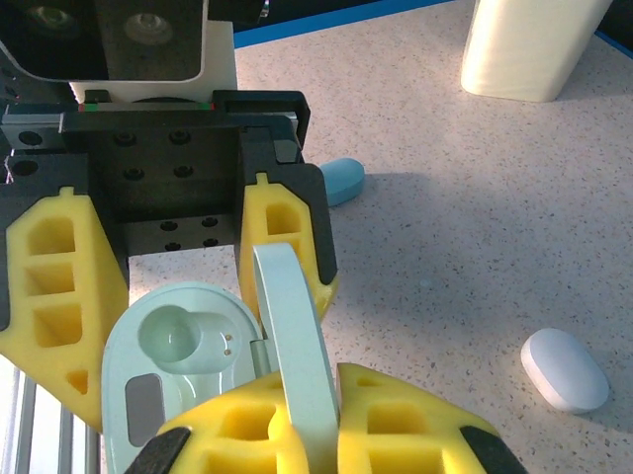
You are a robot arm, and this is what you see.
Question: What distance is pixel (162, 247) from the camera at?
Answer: 15.7 cm

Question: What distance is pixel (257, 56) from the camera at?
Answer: 56.7 cm

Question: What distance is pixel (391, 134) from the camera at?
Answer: 45.5 cm

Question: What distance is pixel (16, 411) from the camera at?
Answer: 29.6 cm

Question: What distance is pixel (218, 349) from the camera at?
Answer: 10.0 cm

